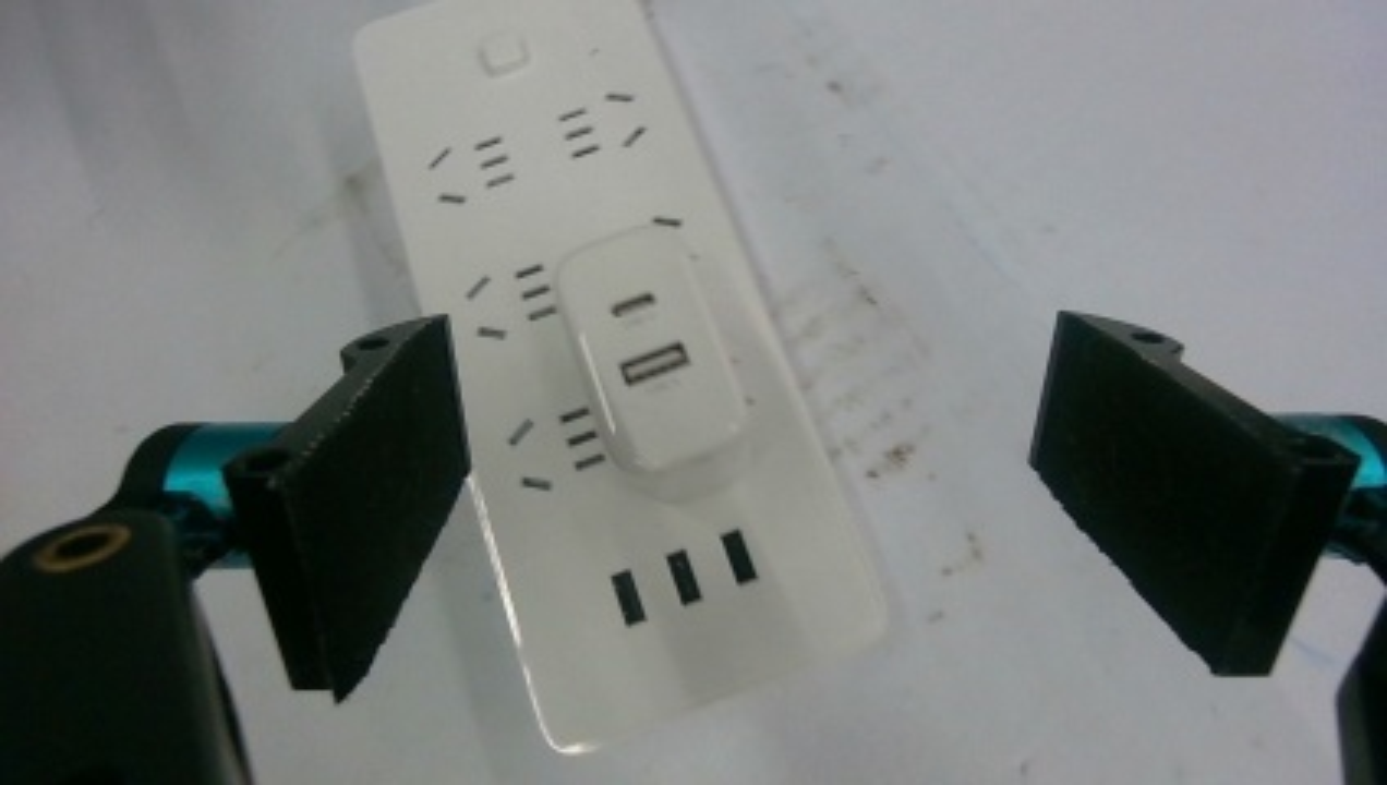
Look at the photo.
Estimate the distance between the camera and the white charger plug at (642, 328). 133 mm.
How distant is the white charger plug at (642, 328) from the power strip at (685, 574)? 67 mm.
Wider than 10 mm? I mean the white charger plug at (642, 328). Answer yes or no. Yes.
